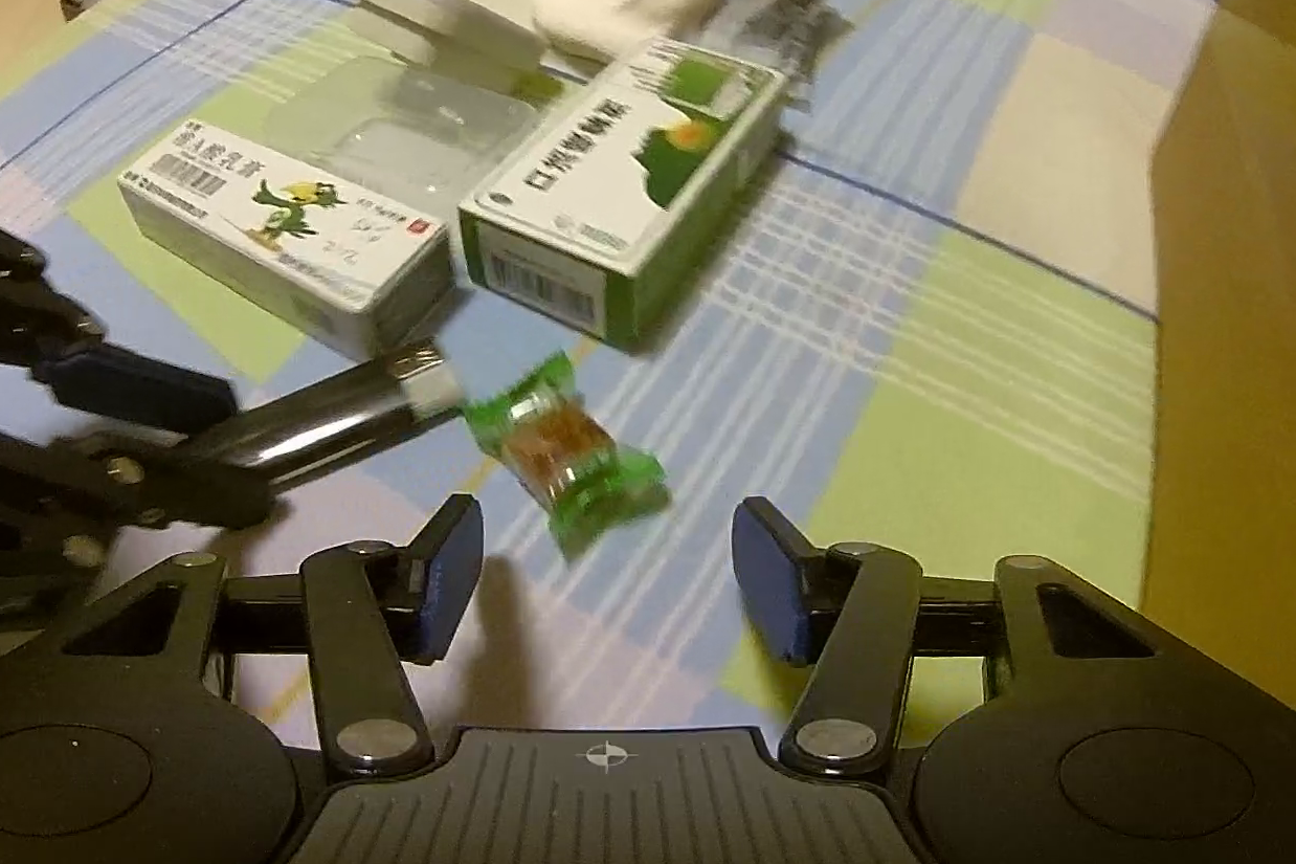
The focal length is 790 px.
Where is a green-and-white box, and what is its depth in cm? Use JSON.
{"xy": [618, 198], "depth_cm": 21.3}
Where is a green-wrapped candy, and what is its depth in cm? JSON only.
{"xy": [567, 452], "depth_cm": 17.7}
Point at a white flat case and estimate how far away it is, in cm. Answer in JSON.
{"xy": [451, 19], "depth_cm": 24.7}
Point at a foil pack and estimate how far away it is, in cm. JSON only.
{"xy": [774, 10], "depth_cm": 28.9}
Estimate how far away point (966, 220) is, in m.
0.249
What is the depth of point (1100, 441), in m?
0.193
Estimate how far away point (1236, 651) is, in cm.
10.5
